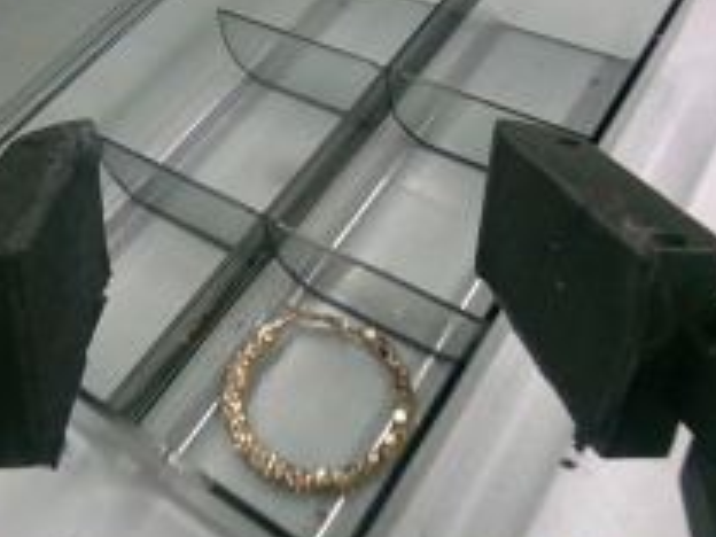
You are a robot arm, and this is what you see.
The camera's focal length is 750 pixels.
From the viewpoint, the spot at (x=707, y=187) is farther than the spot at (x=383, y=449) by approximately 1.6 inches.
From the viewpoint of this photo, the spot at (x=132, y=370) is 6.6 inches away.
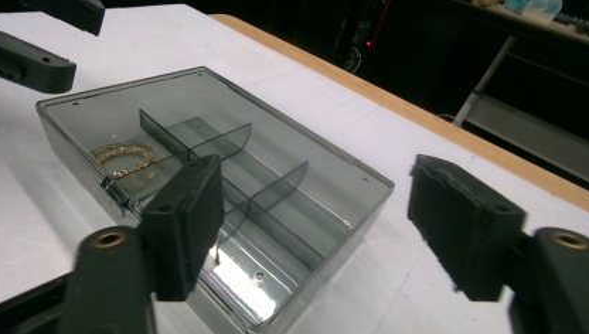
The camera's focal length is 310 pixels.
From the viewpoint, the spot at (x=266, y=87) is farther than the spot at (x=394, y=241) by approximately 5.7 inches.
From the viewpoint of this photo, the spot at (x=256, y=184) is 9.1 inches away.
